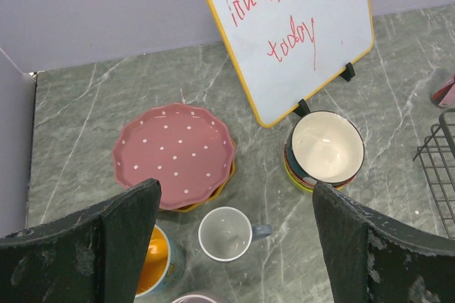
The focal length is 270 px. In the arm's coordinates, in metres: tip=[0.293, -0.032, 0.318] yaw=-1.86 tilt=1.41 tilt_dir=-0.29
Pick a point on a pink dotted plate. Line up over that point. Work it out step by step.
Pink dotted plate: at (173, 148)
Spot straight below the gripper: (234, 263)
Offset right in the image: about -0.111 m
Offset up in the image: about 0.178 m
Image right, in the arm's axes = (cos(yaw), sin(yaw)) = (cos(-1.86), sin(-1.86)) = (-0.285, -0.958)
Image up, in the arm's axes = (-sin(yaw), cos(yaw)) = (0.958, -0.285)
Move = offset right * image right + offset up * image up = -0.111 * (-0.285, -0.958) + 0.178 * (0.958, -0.285) = (0.202, 0.056) m
New position = tip + move = (0.293, -0.032) + (0.202, 0.056) = (0.495, 0.024) m
Length of the move = sqrt(0.202^2 + 0.056^2) = 0.210 m
Lined up before the move (within 0.02 m)? 0.210 >= 0.02, so no
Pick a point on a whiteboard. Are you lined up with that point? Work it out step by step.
Whiteboard: at (289, 59)
Spot straight below the gripper: (234, 263)
Offset right in the image: about 0.085 m
Offset up in the image: about 0.326 m
Image right, in the arm's axes = (cos(yaw), sin(yaw)) = (cos(-1.86), sin(-1.86)) = (-0.285, -0.958)
Image up, in the arm's axes = (-sin(yaw), cos(yaw)) = (0.958, -0.285)
Move = offset right * image right + offset up * image up = 0.085 * (-0.285, -0.958) + 0.326 * (0.958, -0.285) = (0.288, -0.174) m
New position = tip + move = (0.293, -0.032) + (0.288, -0.174) = (0.581, -0.206) m
Length of the move = sqrt(0.288^2 + (-0.174)^2) = 0.336 m
Lined up (within 0.02 m)? 0.336 >= 0.02, so no
